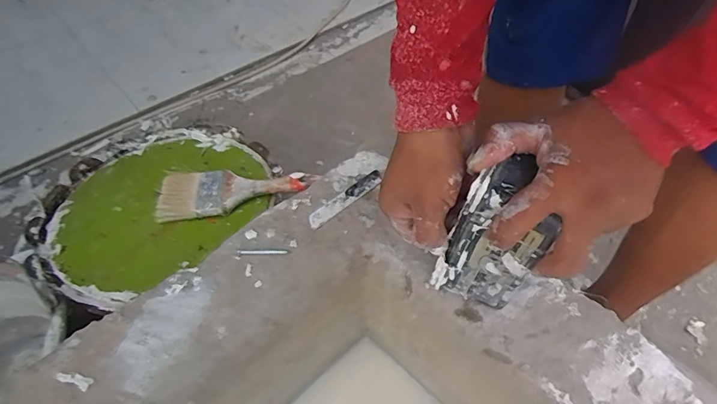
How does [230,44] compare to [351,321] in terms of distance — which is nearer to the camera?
[351,321]

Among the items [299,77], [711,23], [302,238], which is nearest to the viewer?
[711,23]

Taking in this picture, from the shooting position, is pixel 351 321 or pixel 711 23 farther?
pixel 351 321

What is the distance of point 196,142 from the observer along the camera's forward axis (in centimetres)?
66.1

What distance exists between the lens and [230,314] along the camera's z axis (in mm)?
387

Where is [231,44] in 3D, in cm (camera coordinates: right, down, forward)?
(-33.6, -41.7, 116.9)

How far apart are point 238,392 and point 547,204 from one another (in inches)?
13.16

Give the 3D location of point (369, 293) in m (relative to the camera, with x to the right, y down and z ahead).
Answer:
(0.012, 0.104, 0.502)

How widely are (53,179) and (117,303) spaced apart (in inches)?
23.31

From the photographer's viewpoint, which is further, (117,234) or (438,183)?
(117,234)

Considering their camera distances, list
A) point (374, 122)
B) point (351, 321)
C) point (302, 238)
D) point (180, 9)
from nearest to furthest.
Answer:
1. point (302, 238)
2. point (351, 321)
3. point (374, 122)
4. point (180, 9)

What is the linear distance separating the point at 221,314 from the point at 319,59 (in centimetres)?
91.2

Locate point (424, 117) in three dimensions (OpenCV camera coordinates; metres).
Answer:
(0.046, -0.059, 0.306)

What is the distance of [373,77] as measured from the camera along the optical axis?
1.068 metres

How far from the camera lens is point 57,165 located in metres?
0.935

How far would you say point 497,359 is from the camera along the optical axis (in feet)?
1.231

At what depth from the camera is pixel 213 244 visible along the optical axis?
53.8 cm

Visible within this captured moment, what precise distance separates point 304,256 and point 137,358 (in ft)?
0.531

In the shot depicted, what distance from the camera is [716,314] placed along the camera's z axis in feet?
2.310

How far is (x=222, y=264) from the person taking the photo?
0.418 metres

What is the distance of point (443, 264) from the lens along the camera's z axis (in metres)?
0.367

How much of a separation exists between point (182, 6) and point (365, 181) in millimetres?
1203

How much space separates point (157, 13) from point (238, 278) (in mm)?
1242
